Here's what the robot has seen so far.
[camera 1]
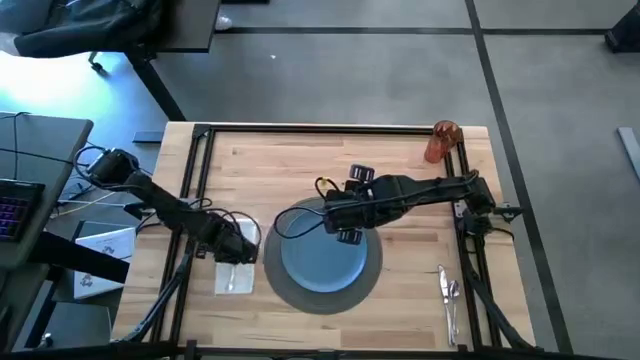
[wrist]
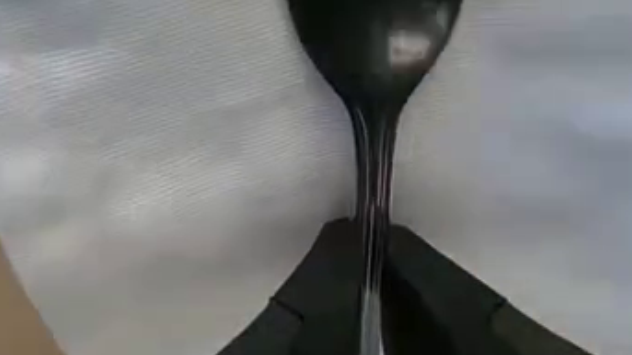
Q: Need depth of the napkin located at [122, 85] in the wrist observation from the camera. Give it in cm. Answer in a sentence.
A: The depth of the napkin located at [122, 85] in the wrist observation is 9.0 centimeters.
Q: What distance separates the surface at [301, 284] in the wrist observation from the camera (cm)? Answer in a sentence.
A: The distance from the camera to the surface at [301, 284] in the wrist observation comes out to 7.8 centimeters.
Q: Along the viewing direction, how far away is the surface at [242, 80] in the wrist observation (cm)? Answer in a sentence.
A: The camera sees the surface at [242, 80] in the wrist observation at a depth of 9.1 centimeters.
